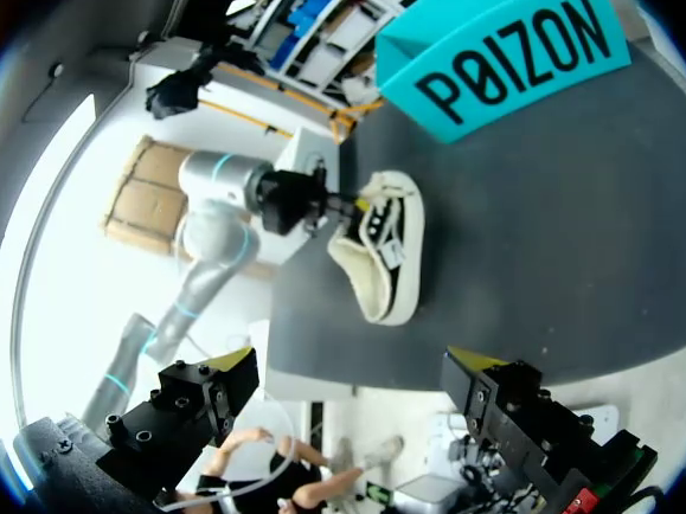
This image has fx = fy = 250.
- Is the camera closer to the point at (257, 333) than to the point at (222, 429)?
- No.
- Is the separation between the point at (370, 194) and the camera under 17 cm?
- No.
- How far from the camera would you say the point at (367, 315) is? Use a full sentence.
- The estimated depth of the point at (367, 315) from the camera is 34.8 cm.
- depth of the point at (290, 223)
Use a full sentence.
- The range from the camera to the point at (290, 223) is 35.6 cm.
